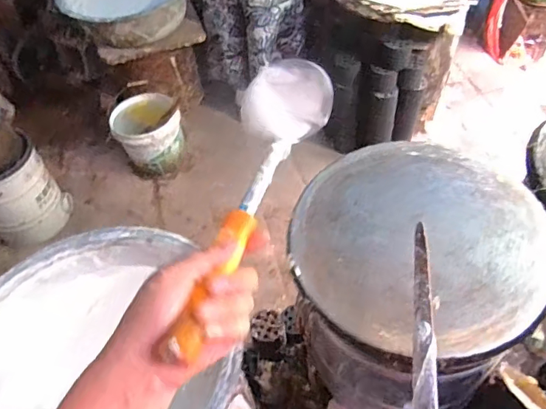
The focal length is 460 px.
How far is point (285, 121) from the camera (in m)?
0.41
